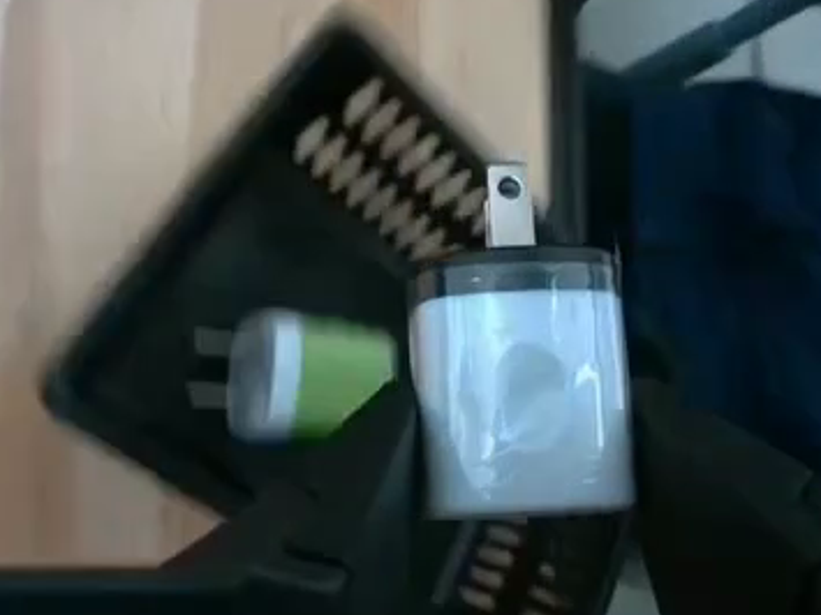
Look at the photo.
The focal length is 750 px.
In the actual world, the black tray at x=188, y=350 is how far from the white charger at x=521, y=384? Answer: 0.129 m.
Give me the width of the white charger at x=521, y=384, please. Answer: 0.027 m.
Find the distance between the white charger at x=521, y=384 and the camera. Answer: 0.093 m.
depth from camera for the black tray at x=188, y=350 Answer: 0.195 m.
